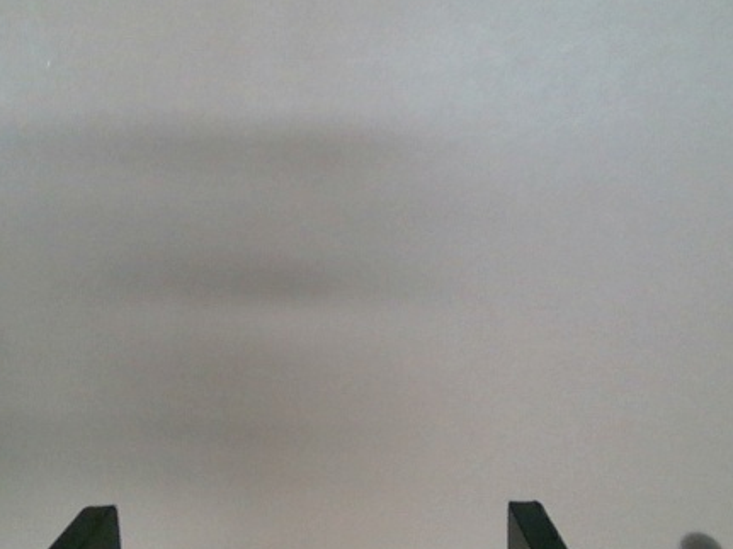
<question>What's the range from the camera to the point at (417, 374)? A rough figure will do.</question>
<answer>Around 55 centimeters</answer>
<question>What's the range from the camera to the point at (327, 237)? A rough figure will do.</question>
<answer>Around 53 centimeters</answer>
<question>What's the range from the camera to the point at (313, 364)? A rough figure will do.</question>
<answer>Around 56 centimeters</answer>
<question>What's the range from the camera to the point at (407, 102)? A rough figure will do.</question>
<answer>Around 50 centimeters</answer>
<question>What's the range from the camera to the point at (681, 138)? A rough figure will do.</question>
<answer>Around 49 centimeters</answer>
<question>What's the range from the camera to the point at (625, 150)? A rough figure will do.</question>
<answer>Around 50 centimeters</answer>
